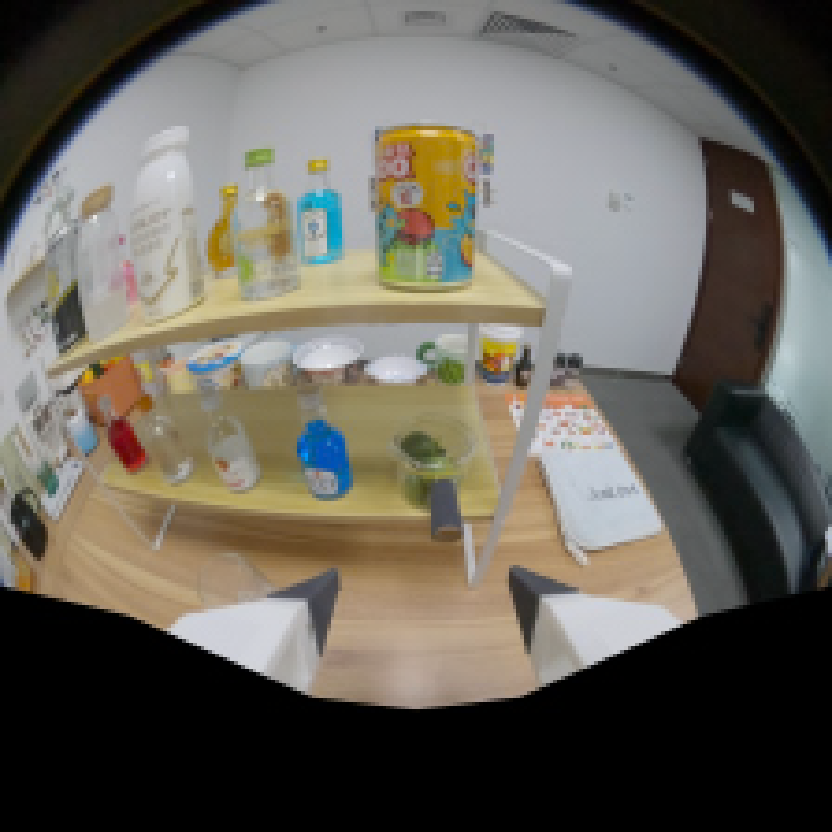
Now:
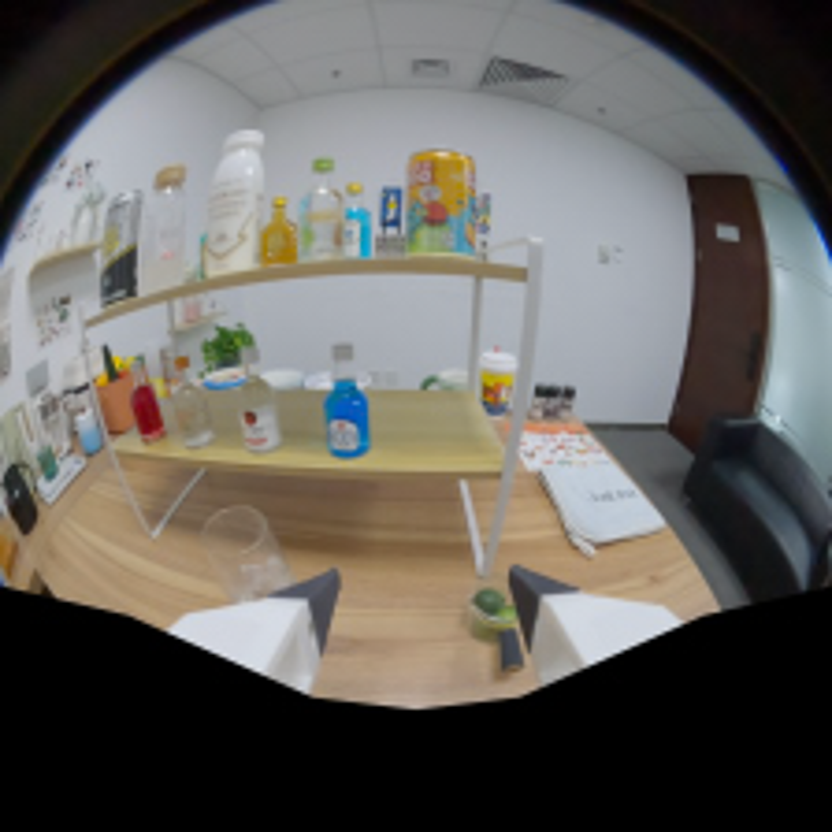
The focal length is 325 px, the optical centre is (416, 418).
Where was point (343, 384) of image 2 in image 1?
[317, 425]
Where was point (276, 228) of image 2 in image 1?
[227, 225]
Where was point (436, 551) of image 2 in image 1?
[429, 556]
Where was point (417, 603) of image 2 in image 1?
[409, 614]
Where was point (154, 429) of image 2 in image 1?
[135, 462]
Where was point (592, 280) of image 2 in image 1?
[601, 226]
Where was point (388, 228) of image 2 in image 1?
hidden
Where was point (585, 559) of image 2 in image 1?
[577, 566]
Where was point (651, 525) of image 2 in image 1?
[647, 529]
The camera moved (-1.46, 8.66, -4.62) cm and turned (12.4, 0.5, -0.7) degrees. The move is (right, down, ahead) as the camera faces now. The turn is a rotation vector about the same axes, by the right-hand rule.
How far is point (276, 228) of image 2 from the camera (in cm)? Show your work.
Match in image 1: (227, 225)
Lens distortion: too large to triangulate
Depth by eye ≈ 29.7 cm
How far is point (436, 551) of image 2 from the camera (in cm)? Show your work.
Match in image 1: (429, 556)
Lens distortion: too large to triangulate
Depth by eye ≈ 38.7 cm
